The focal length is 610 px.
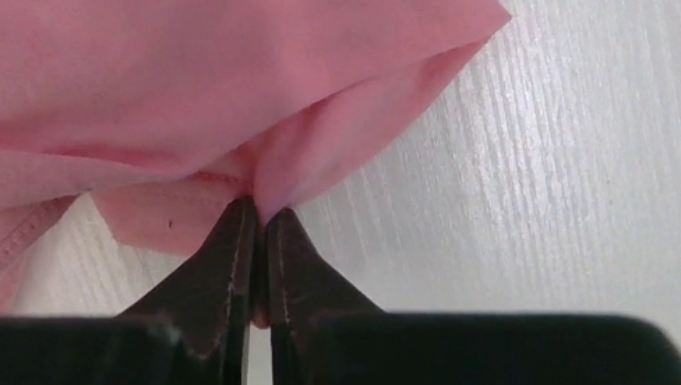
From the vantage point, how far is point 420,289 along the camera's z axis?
0.159 meters

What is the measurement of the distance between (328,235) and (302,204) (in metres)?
0.018

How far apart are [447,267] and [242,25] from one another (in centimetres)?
7.9

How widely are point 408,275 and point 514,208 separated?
0.031m

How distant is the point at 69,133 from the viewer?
0.392ft

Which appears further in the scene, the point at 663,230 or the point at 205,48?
the point at 663,230

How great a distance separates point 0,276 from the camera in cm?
13.4

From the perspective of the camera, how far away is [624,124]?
0.148m

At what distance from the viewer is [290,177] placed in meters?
0.130

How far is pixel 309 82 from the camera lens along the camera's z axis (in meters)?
0.125

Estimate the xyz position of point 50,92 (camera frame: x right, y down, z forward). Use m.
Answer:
(-0.059, -0.020, 0.117)

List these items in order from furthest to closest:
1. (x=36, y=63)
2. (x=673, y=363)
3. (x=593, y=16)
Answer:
(x=593, y=16), (x=36, y=63), (x=673, y=363)

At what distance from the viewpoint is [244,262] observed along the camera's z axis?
105 mm

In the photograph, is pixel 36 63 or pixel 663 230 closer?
pixel 36 63

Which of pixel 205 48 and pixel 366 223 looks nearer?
pixel 205 48

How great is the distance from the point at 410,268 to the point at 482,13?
2.54 inches

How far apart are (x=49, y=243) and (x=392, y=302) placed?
0.292ft

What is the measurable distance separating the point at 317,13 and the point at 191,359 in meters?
0.094

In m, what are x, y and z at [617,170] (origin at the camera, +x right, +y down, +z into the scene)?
(0.066, -0.005, 0.152)

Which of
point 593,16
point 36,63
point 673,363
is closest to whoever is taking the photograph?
point 673,363

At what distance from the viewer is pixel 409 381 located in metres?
0.034

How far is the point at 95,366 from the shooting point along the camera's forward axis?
1.27 inches

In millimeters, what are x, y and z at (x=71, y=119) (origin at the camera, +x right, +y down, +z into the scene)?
(-56, -15, 119)
